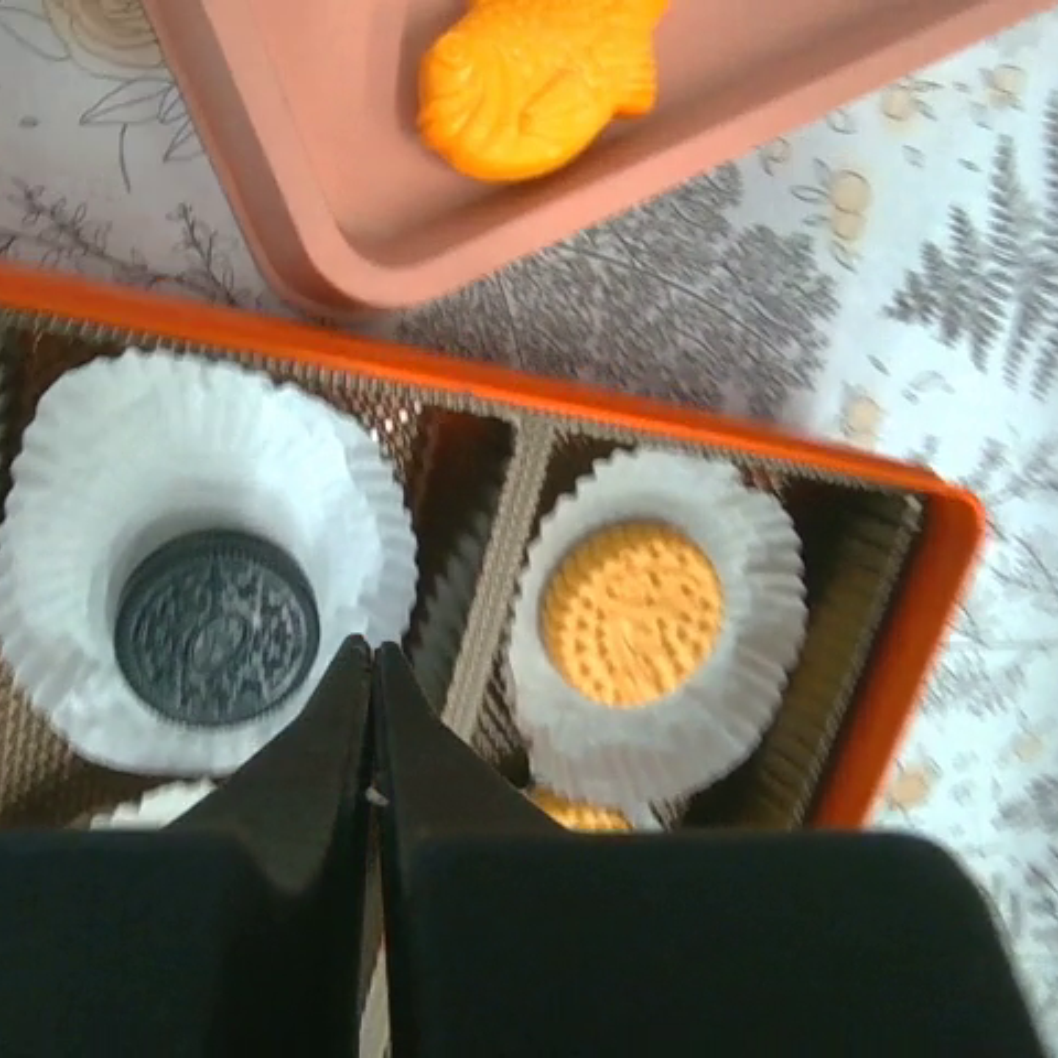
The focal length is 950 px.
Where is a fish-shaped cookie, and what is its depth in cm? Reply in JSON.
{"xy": [538, 67], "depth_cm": 17.4}
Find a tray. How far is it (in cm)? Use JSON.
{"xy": [375, 230], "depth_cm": 19.2}
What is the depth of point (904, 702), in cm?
22.2
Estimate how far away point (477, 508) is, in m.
0.221
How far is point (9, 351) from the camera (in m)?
0.182
